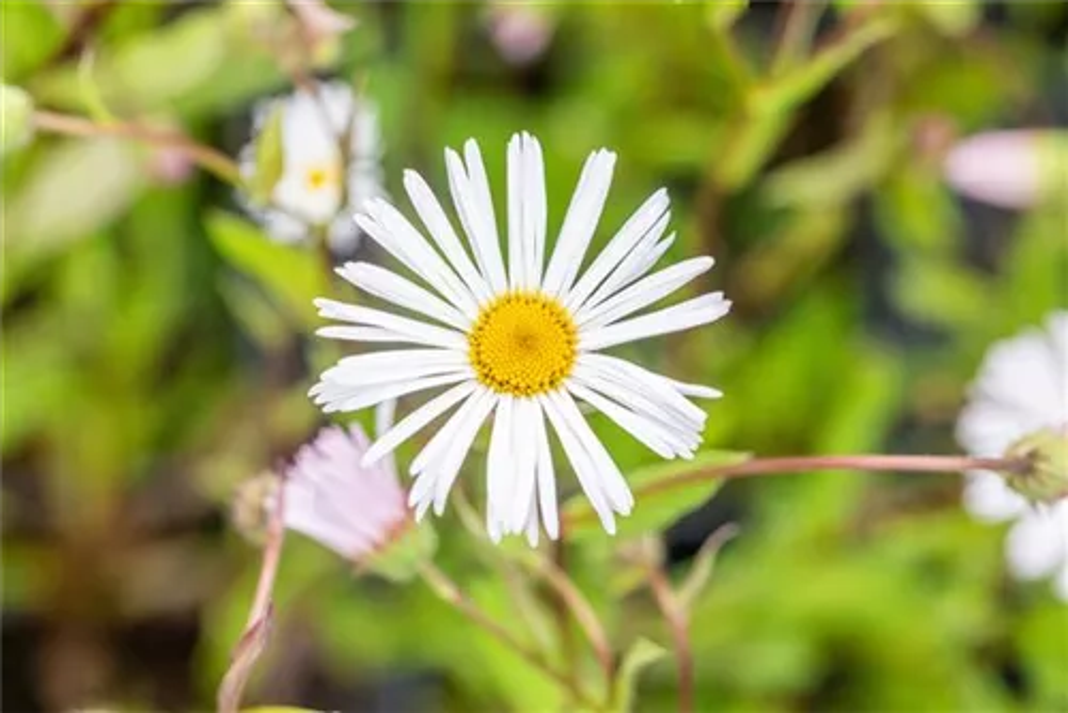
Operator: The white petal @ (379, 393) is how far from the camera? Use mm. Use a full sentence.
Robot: Looking through the camera, the white petal @ (379, 393) is about 135 mm away.
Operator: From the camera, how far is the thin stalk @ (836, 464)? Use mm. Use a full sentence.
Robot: Along the camera's viewing axis, the thin stalk @ (836, 464) is 146 mm out.
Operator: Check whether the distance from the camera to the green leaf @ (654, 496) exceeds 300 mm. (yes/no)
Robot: No
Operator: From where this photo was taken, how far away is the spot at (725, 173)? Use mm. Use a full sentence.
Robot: The z-distance from the camera to the spot at (725, 173) is 190 mm.
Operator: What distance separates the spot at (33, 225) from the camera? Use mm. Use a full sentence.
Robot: Along the camera's viewing axis, the spot at (33, 225) is 196 mm out.
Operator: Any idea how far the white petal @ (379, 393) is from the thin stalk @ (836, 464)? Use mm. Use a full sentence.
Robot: A string stretched from the white petal @ (379, 393) to the thin stalk @ (836, 464) would measure 27 mm.
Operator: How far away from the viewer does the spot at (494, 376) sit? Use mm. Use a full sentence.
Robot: Looking through the camera, the spot at (494, 376) is about 140 mm away.
